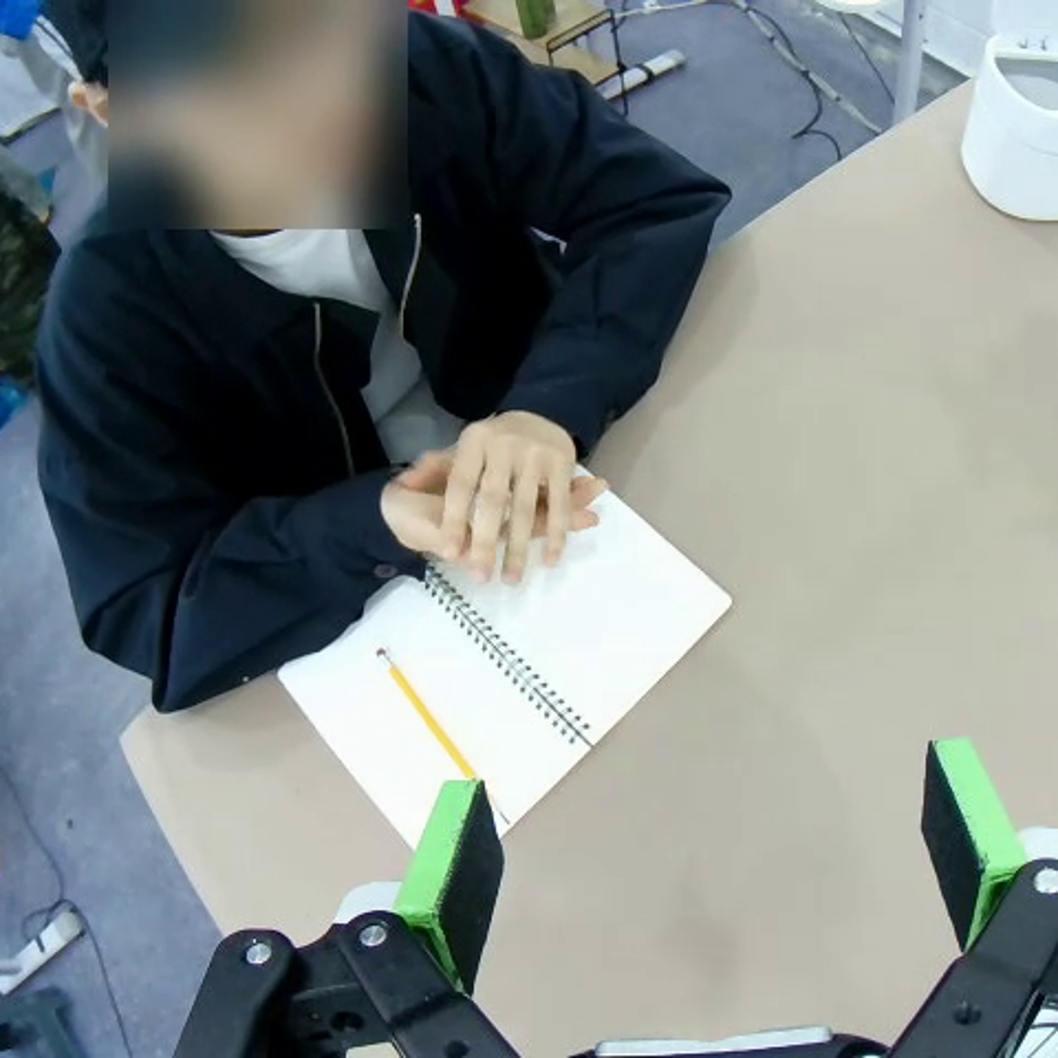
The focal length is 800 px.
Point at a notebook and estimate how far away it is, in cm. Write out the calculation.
Pixel: (508, 691)
Edge pixels: (357, 780), (662, 536)
Size in pixels = sqrt((662 - 357)**2 + (780 - 536)**2) = 391 px
Physical size ~ 28.5 cm
Distance = focal length * physical size / size in pixels = 800 * 28.5 / 391 = 58.3 cm
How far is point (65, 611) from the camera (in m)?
1.56
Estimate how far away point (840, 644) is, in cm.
54.1
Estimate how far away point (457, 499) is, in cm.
49.6
